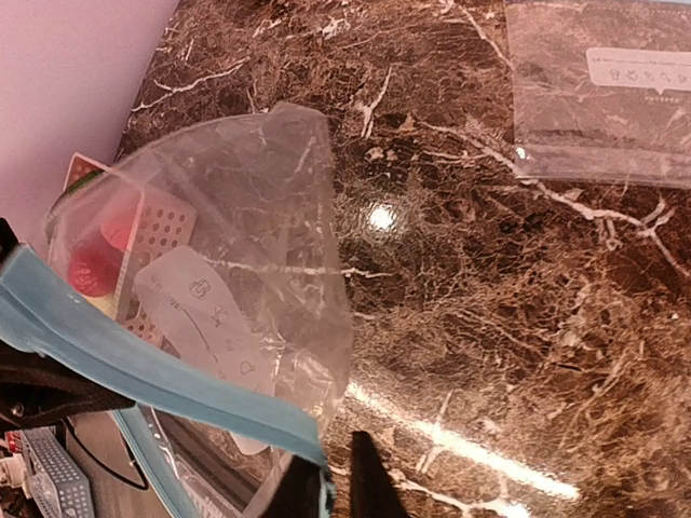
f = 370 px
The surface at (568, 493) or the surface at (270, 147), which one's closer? the surface at (568, 493)
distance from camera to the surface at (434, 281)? 25.7 cm
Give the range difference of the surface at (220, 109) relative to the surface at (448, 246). 14.7 cm
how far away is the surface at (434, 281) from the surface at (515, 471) 15.2 cm
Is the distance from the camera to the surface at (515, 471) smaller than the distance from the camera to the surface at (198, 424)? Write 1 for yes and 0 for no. 1
